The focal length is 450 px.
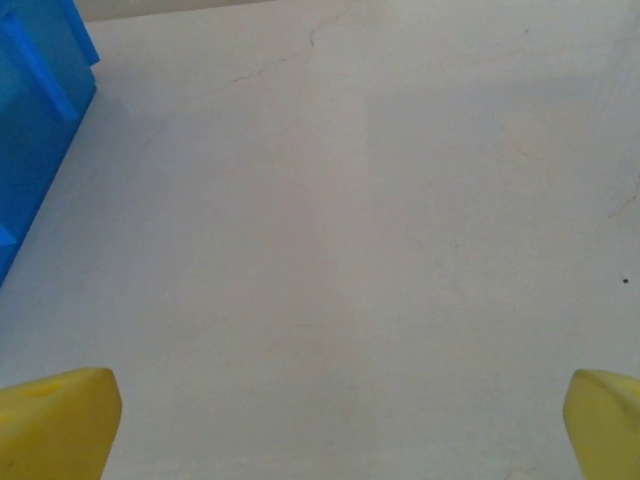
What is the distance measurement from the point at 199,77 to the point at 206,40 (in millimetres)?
53

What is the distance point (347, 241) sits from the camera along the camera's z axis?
0.20 m

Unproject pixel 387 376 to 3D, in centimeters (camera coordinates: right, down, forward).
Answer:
(2.4, 4.9, 16.2)

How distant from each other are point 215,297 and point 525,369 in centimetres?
12.4

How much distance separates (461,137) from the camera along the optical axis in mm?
240

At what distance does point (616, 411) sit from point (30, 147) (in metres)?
0.26

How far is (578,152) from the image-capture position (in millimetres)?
223

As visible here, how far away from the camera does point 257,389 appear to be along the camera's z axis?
0.540 ft

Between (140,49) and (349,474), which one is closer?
(349,474)

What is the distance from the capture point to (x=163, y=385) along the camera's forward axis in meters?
0.17

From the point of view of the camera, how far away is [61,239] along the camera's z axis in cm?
22.3

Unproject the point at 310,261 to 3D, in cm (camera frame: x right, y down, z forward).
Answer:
(-0.4, 0.9, 19.9)

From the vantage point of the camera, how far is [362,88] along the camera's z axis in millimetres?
278

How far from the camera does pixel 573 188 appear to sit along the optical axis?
0.21 metres

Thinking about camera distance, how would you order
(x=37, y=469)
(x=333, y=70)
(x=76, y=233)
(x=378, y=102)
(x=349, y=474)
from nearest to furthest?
(x=37, y=469) < (x=349, y=474) < (x=76, y=233) < (x=378, y=102) < (x=333, y=70)

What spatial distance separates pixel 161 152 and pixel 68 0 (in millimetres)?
106

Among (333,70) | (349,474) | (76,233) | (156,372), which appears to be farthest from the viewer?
(333,70)

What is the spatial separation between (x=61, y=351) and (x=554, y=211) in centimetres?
21.8

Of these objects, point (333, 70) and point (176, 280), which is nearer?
point (176, 280)

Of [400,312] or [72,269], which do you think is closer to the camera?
[400,312]

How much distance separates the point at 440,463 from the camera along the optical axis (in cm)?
14.2

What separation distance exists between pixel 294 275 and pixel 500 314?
0.09 meters

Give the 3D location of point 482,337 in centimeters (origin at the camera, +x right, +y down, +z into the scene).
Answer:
(6.1, 3.6, 16.7)
